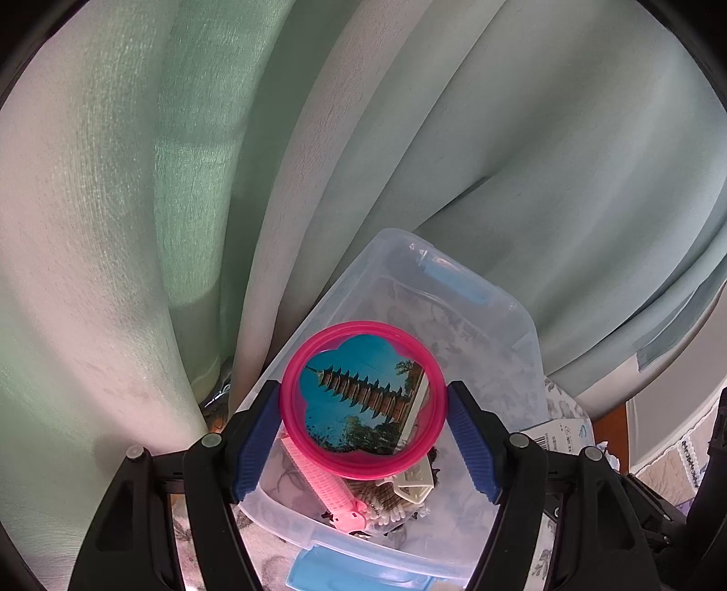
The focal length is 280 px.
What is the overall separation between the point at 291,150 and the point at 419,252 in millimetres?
188

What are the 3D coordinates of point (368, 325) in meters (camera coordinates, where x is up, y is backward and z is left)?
(-0.006, -0.128, -0.004)

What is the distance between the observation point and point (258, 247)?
229mm

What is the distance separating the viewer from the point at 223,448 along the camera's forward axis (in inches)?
2.78

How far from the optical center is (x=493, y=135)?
27.3 centimetres

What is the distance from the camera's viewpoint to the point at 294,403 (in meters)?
0.109

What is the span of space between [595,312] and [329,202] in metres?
0.442

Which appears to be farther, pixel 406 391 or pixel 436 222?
pixel 436 222

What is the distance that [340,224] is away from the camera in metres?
0.322

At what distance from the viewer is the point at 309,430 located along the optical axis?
105mm

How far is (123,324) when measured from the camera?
0.082 m

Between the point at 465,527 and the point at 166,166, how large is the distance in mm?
468

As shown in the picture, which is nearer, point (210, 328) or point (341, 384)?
point (341, 384)

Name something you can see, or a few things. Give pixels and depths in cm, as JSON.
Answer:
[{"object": "pink comb", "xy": [327, 487], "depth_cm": 19.1}, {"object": "grey floral cloth", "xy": [564, 404], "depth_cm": 47.5}, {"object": "cream hair clip", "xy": [413, 484], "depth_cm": 21.8}]

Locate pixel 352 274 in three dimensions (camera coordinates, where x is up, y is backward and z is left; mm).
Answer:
(32, -238, 7)

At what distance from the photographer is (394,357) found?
0.123 metres

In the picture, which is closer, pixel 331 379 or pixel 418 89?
pixel 331 379

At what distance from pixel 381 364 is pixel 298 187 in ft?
0.486
